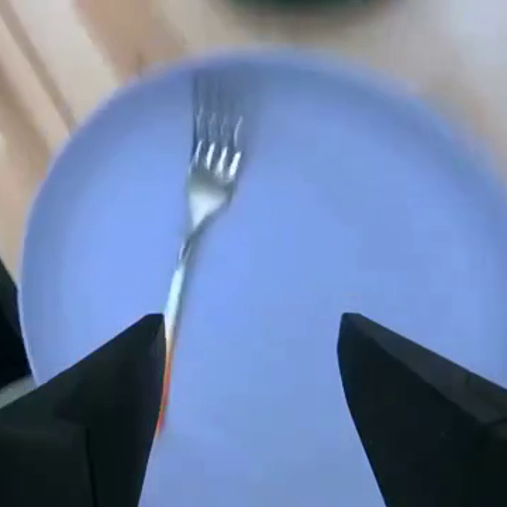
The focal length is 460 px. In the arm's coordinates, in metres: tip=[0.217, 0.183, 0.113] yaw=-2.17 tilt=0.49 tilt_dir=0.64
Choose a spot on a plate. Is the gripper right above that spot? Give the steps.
Plate: at (359, 211)
Going straight down, the gripper lands at: (349, 249)
Error right in the image ≈ 0.004 m
Error up in the image ≈ 0.019 m
Image right, in the arm's axes = (cos(yaw), sin(yaw)) = (cos(-2.17), sin(-2.17)) = (-0.564, -0.826)
Image up, in the arm's axes = (-sin(yaw), cos(yaw)) = (0.826, -0.564)
Move = error right · image right + error up · image up = 0.004 · (-0.564, -0.826) + 0.019 · (0.826, -0.564) = (0.013, -0.014) m
Target = tip + move = (0.217, 0.183) + (0.013, -0.014) = (0.230, 0.169) m
Length of the move = √(0.013² + (-0.014)²) = 0.019 m
Lined up (within 0.02 m)? 0.019 < 0.02, so yes
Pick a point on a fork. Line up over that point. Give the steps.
Fork: at (207, 168)
Going straight down, the gripper lands at: (349, 249)
Error right in the image ≈ -0.072 m
Error up in the image ≈ 0.038 m
Image right, in the arm's axes = (cos(yaw), sin(yaw)) = (cos(-2.17), sin(-2.17)) = (-0.564, -0.826)
Image up, in the arm's axes = (-sin(yaw), cos(yaw)) = (0.826, -0.564)
Move = error right · image right + error up · image up = -0.072 · (-0.564, -0.826) + 0.038 · (0.826, -0.564) = (0.072, 0.038) m
Target = tip + move = (0.217, 0.183) + (0.072, 0.038) = (0.289, 0.221) m
Length of the move = √(0.072² + 0.038²) = 0.081 m
Lined up already (within 0.02 m)? 0.081 ≥ 0.02, so no
